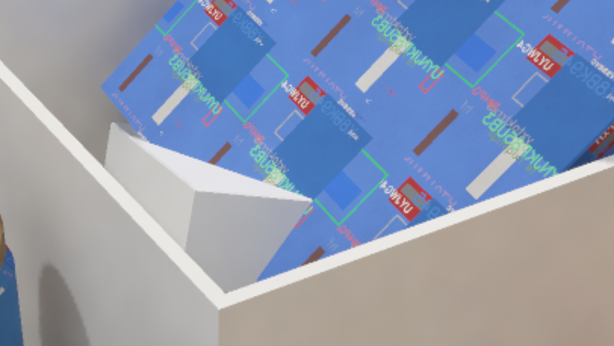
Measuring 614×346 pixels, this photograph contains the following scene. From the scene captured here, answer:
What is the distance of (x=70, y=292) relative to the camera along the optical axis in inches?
19.44

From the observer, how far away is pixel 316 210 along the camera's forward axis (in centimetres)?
50.4

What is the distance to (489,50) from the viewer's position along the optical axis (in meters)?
0.49

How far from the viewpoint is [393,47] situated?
516 mm

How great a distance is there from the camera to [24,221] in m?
0.52
